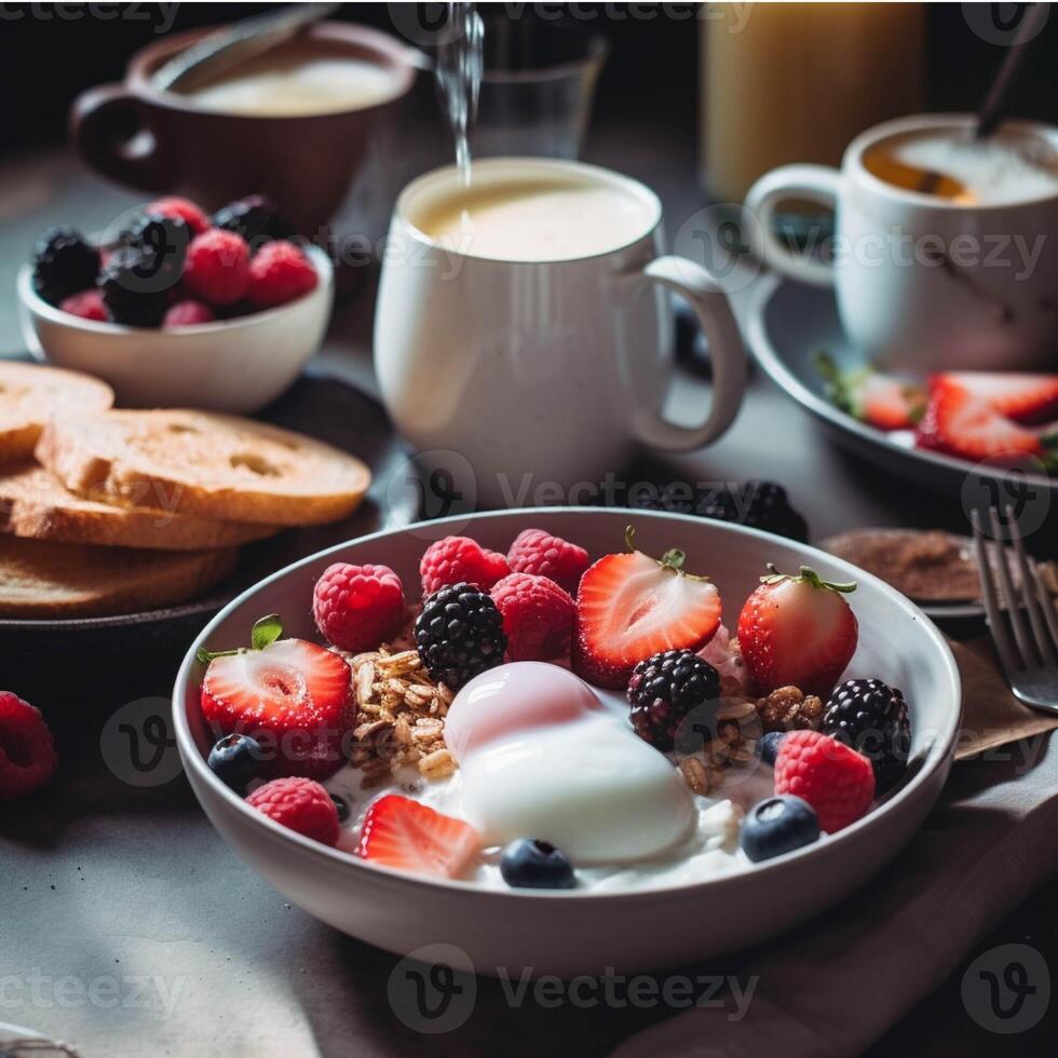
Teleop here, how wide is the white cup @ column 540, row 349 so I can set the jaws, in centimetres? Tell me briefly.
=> 11.8 cm or so.
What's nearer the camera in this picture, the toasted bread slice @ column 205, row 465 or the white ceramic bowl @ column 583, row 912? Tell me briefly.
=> That's the white ceramic bowl.
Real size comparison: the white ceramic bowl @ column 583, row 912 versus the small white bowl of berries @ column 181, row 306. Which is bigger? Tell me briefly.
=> The white ceramic bowl, by longest dimension.
